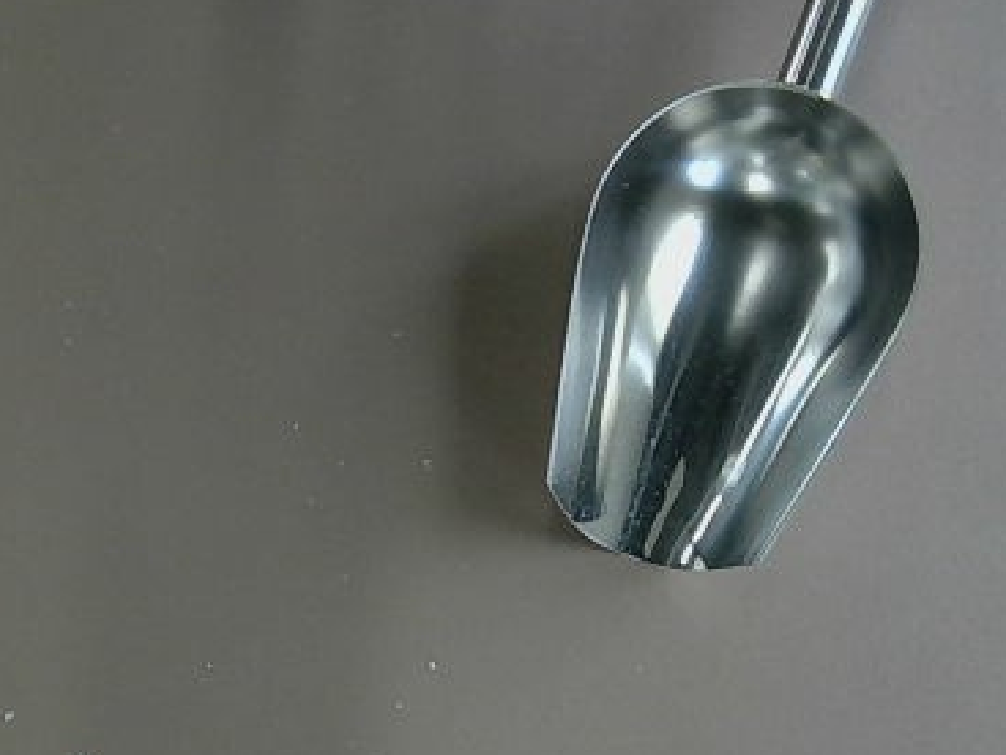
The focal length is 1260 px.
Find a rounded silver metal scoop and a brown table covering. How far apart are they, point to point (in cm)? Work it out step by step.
Rounded silver metal scoop: pixel (733, 326), depth ~ 37.8 cm
Brown table covering: pixel (80, 452), depth ~ 40.0 cm
Gap across the image ~ 20.7 cm
Depth gap = 40.0 - 37.8 = 2.2 cm
Distance = sqrt(gap across the image**2 + depth gap**2) = sqrt(20.7**2 + 2.2**2) = 20.8 cm
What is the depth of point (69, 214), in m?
0.405
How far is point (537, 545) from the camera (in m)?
0.397
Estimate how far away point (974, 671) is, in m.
0.393
